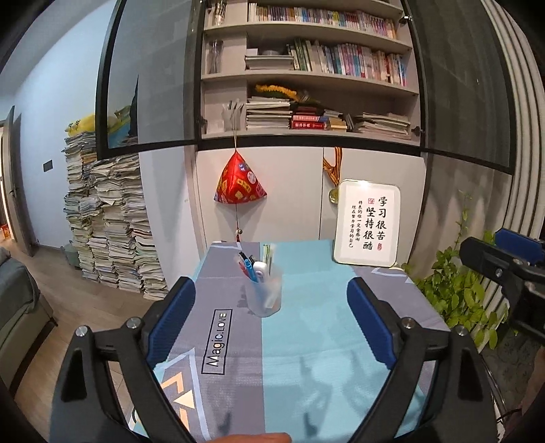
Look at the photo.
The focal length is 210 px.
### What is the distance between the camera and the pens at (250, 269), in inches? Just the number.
13.7

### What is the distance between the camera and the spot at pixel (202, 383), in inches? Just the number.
9.4

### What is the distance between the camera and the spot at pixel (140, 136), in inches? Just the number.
16.7

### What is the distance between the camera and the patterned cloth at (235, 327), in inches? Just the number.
14.3

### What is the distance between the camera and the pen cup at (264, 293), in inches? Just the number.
14.5

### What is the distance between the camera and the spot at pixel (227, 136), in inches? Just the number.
30.5

